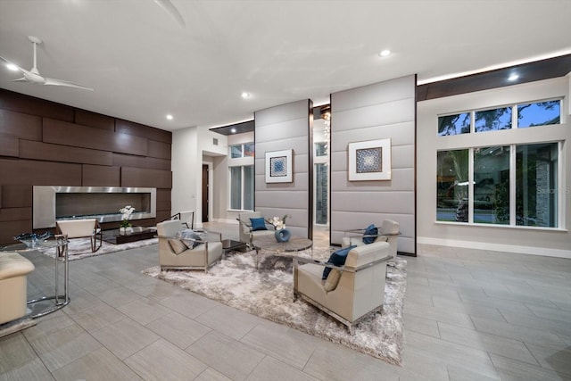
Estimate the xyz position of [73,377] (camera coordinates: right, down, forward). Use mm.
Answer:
(-1511, 1336, 1598)

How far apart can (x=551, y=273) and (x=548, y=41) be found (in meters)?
3.63

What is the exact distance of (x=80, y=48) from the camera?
367cm

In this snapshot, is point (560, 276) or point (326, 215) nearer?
point (560, 276)

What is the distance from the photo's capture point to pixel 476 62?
4.00 metres

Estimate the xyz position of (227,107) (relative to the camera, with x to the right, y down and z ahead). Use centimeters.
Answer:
(-162, -234, 631)

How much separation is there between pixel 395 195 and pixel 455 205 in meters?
2.11

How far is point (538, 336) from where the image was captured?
6.70ft

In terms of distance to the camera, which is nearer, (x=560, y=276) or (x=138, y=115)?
(x=560, y=276)

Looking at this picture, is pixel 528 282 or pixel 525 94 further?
pixel 525 94

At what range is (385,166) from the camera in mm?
4688

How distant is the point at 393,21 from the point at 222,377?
14.4ft

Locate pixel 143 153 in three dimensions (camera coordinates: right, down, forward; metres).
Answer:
(-5.00, -1.32, 7.88)

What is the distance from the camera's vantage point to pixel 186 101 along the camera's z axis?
19.3 ft

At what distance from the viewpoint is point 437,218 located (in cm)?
557

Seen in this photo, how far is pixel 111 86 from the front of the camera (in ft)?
16.6

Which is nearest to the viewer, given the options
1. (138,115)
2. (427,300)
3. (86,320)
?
(86,320)

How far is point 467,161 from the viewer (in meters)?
5.38

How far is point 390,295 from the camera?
280cm

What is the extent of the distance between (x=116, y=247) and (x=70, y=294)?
2.44 meters

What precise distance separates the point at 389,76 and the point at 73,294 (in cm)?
626

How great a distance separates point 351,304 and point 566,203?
572 cm

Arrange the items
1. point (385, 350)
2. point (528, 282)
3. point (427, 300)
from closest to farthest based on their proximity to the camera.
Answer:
point (385, 350)
point (427, 300)
point (528, 282)
